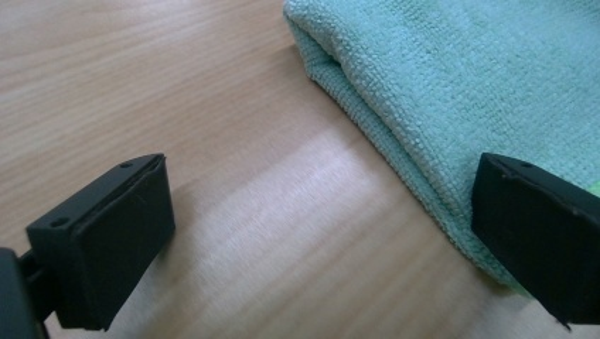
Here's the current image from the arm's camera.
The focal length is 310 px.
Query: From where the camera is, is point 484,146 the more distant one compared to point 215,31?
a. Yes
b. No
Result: b. No
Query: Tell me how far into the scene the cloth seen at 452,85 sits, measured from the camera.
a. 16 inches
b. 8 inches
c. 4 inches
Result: c. 4 inches
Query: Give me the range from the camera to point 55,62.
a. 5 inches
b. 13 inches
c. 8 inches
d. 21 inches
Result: a. 5 inches
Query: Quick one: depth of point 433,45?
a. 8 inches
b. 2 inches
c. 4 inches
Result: c. 4 inches
